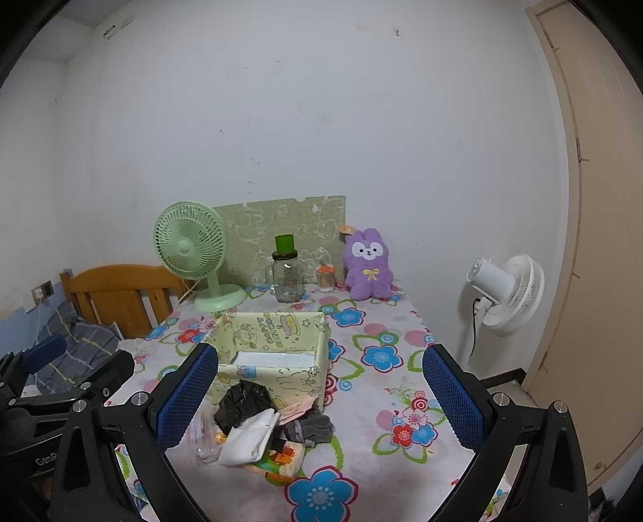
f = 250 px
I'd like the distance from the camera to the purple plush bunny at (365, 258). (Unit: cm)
68.7 cm.

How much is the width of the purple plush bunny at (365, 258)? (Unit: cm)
11.9 cm.

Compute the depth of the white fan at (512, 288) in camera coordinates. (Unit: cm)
60.9 cm.

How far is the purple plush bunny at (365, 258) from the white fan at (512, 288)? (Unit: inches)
19.6 in.

